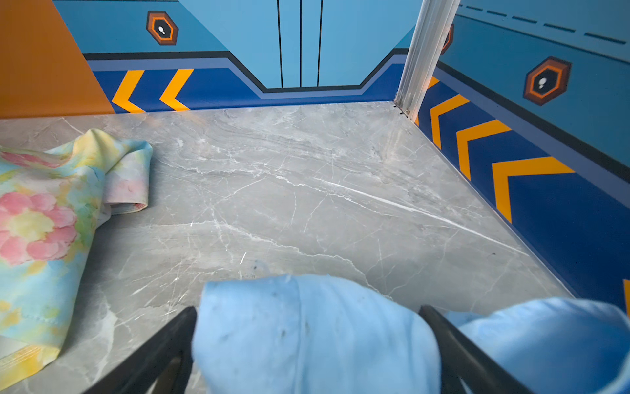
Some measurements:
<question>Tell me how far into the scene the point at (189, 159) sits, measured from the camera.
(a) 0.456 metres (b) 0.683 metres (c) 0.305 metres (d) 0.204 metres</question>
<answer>c</answer>
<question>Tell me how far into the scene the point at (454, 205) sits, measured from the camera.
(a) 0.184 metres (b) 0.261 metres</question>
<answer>b</answer>
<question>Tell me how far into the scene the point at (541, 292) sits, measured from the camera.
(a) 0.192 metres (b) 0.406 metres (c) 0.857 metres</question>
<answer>a</answer>
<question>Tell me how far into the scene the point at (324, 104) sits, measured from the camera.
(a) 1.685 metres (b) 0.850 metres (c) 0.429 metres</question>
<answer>c</answer>
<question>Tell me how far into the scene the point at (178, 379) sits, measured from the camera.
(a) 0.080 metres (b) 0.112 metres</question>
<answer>a</answer>
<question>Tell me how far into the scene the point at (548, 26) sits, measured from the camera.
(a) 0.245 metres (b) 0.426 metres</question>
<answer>a</answer>
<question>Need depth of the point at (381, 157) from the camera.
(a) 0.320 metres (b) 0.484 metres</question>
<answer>a</answer>
